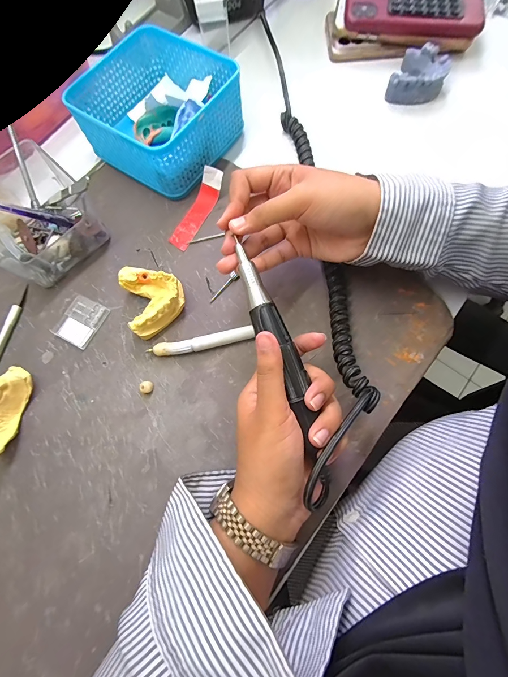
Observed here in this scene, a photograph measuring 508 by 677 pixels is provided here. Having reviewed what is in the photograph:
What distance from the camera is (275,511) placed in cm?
19.2

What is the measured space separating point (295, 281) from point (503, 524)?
0.223 metres

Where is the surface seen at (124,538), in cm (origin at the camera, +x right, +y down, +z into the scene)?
(-10.0, 15.5, 24.5)

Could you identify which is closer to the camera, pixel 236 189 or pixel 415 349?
pixel 236 189

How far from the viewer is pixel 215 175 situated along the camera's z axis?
1.035 feet

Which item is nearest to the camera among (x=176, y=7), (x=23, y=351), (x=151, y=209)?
(x=23, y=351)

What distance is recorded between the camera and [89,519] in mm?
249

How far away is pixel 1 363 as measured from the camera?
0.944 feet

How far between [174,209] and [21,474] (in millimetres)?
279

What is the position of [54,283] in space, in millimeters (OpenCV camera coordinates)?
(-194, -53, 307)

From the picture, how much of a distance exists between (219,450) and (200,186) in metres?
0.261

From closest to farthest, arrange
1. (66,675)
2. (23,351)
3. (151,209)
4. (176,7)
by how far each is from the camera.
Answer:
1. (66,675)
2. (23,351)
3. (151,209)
4. (176,7)

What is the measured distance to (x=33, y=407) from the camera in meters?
0.278

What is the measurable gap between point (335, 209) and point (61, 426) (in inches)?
11.03

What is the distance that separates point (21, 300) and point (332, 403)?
302 mm

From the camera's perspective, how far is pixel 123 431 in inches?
10.55

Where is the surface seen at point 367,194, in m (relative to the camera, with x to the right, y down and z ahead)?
(0.078, -0.099, 0.217)

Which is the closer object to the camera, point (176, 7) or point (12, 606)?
point (12, 606)

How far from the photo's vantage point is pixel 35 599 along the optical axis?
23.7 centimetres

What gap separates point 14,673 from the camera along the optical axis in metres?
0.224

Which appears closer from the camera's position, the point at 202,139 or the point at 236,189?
the point at 236,189

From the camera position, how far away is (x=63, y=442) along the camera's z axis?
0.268m

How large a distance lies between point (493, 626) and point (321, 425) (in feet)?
0.368
